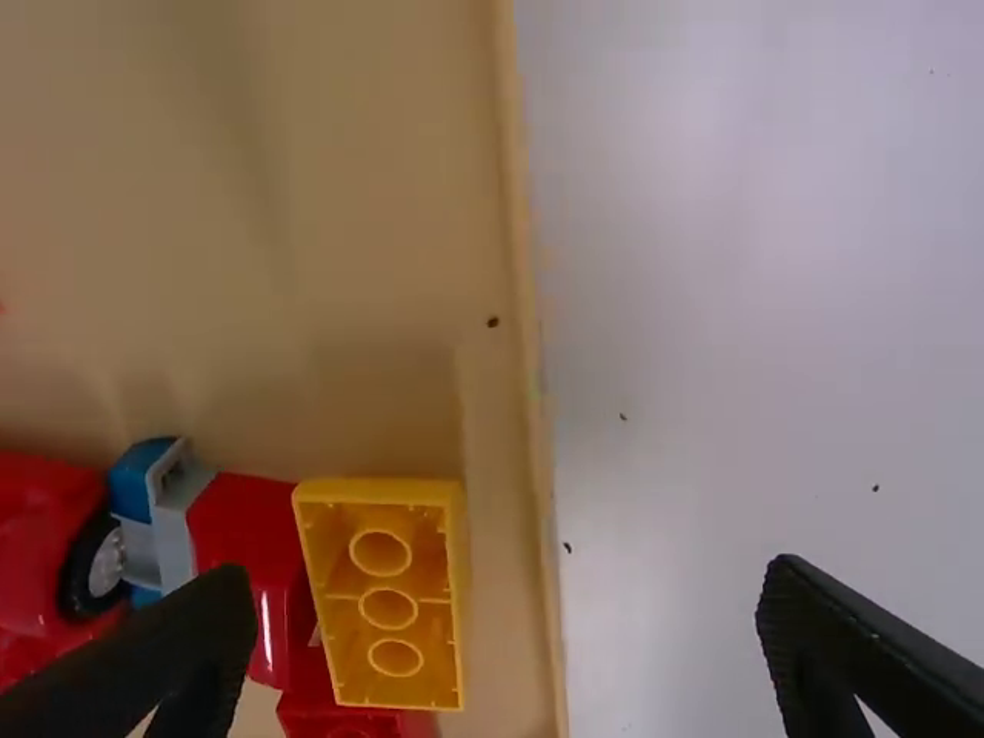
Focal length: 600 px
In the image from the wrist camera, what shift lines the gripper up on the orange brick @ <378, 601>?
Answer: Approximately 2.9 cm to the left and 3.4 cm down.
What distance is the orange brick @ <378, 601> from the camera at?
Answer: It's about 13.7 cm away.
